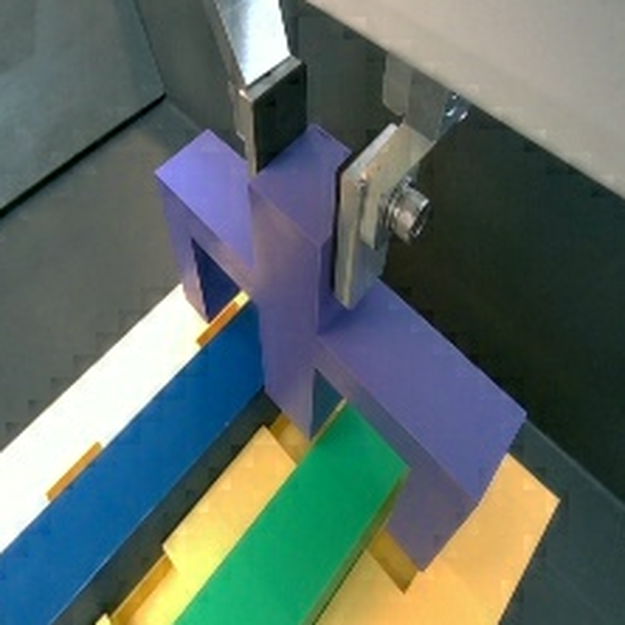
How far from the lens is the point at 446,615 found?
0.643 ft

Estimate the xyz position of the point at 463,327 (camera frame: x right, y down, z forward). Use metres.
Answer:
(0.106, 0.008, 0.315)

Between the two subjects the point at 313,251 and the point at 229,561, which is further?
the point at 229,561

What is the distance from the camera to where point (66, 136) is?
43.3 centimetres

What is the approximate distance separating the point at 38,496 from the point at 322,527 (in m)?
0.15

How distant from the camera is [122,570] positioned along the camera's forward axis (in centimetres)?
19.5

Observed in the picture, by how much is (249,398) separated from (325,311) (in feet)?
0.28

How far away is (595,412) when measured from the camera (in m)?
0.27

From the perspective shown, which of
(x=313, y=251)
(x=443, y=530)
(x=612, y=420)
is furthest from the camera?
(x=612, y=420)

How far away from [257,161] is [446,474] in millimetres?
94

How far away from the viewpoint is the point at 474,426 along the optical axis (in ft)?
0.46

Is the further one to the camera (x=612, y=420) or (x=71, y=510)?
(x=612, y=420)

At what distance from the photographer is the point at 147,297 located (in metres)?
0.35

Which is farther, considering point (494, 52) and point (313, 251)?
point (313, 251)

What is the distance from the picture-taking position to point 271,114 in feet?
0.44

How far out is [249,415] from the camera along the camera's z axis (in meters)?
0.22

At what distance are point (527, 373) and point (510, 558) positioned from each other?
0.11 metres

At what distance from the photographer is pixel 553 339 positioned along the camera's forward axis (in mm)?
273

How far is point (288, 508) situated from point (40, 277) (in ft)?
0.99

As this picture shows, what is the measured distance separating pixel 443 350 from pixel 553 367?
0.535ft

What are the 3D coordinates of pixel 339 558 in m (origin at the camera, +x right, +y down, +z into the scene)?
(0.011, 0.077, 0.180)

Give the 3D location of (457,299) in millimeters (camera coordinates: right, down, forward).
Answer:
(101, -6, 311)

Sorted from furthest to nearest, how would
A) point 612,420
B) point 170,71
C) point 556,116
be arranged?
point 170,71, point 612,420, point 556,116
